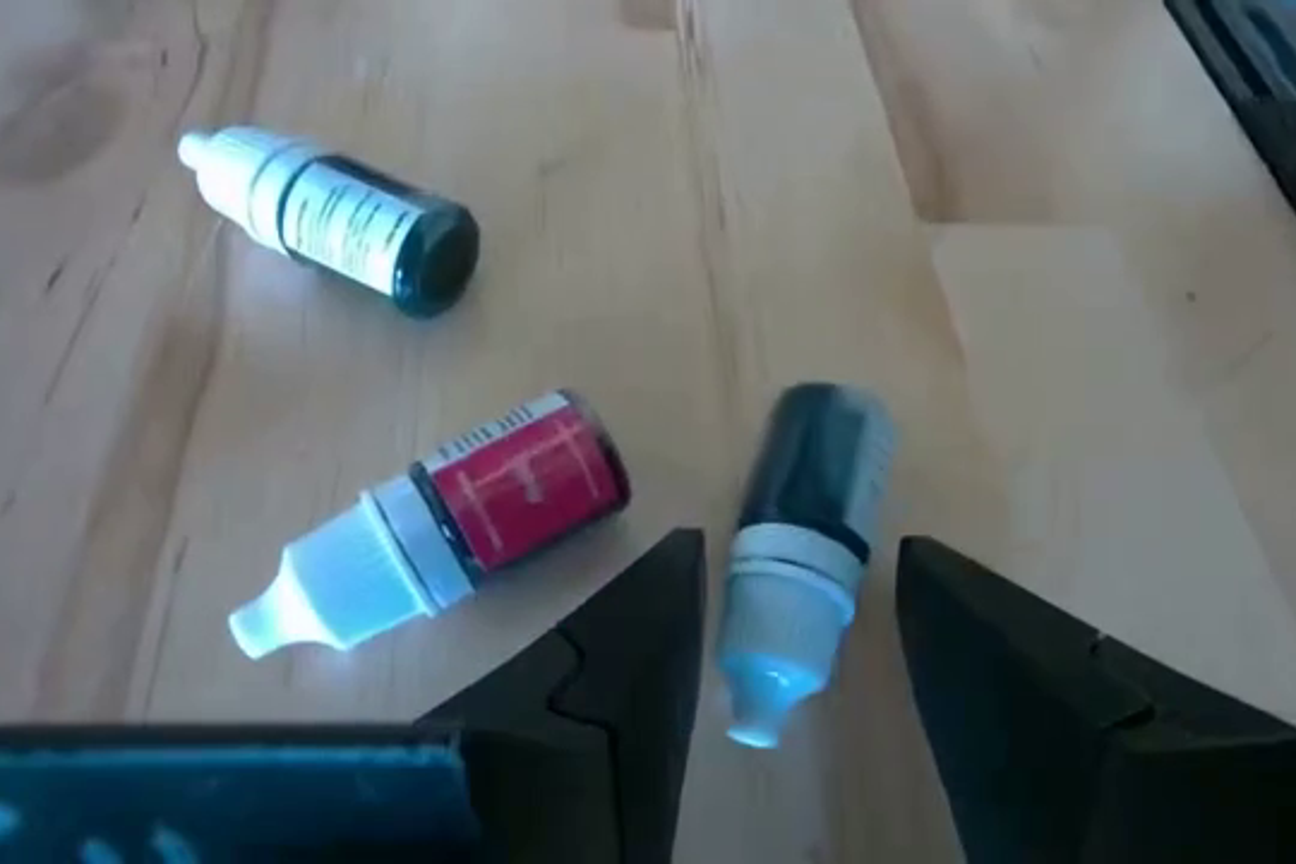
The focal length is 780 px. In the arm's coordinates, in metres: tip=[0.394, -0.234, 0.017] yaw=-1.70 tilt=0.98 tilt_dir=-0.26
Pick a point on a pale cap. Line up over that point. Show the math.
Pale cap: at (786, 618)
Spot straight below the gripper: (815, 572)
Error right in the image ≈ -0.006 m
Error up in the image ≈ -0.010 m
Image right, in the arm's axes = (cos(yaw), sin(yaw)) = (cos(-1.70), sin(-1.70)) = (-0.129, -0.992)
Image up, in the arm's axes = (-sin(yaw), cos(yaw)) = (0.992, -0.129)
Move = error right · image right + error up · image up = -0.006 · (-0.129, -0.992) + (-0.010) · (0.992, -0.129) = (-0.009, 0.007) m
New position = tip + move = (0.394, -0.234) + (-0.009, 0.007) = (0.385, -0.227) m
Distance to move = √((-0.009)² + 0.007²) = 0.011 m
Lined up already (within 0.02 m)? 0.011 < 0.02, so yes
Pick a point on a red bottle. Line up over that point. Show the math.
Red bottle: at (488, 502)
Spot straight below the gripper: (815, 572)
Error right in the image ≈ -0.045 m
Error up in the image ≈ 0.001 m
Image right, in the arm's axes = (cos(yaw), sin(yaw)) = (cos(-1.70), sin(-1.70)) = (-0.129, -0.992)
Image up, in the arm's axes = (-sin(yaw), cos(yaw)) = (0.992, -0.129)
Move = error right · image right + error up · image up = -0.045 · (-0.129, -0.992) + 0.001 · (0.992, -0.129) = (0.007, 0.045) m
New position = tip + move = (0.394, -0.234) + (0.007, 0.045) = (0.401, -0.189) m
Distance to move = √(0.007² + 0.045²) = 0.046 m
Lined up already (within 0.02 m)? 0.046 ≥ 0.02, so no
